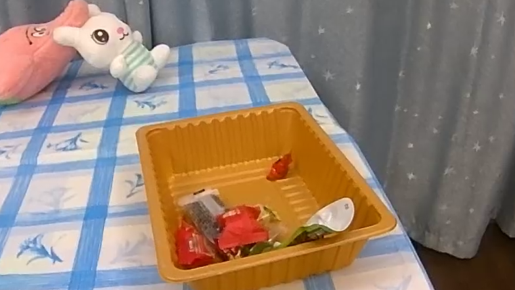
Q1. Would you mind estimating how wide the orange plastic tray is? Measure in cm. Digits only.
A1. 21.1

Q2. How far into the scene is the white bunny plush at pixel <107, 43>, counting from the camera? Measure in cm. Digits only.
A2. 75.6

Q3. If you measured straight from the orange plastic tray at pixel <227, 152> to the pink plush at pixel <23, 60> with a ruler, what would you get? Measure in cm. Digits only.
A3. 41.3

Q4. Distance of the orange plastic tray from the lens? Measure in cm. Digits only.
A4. 61.4

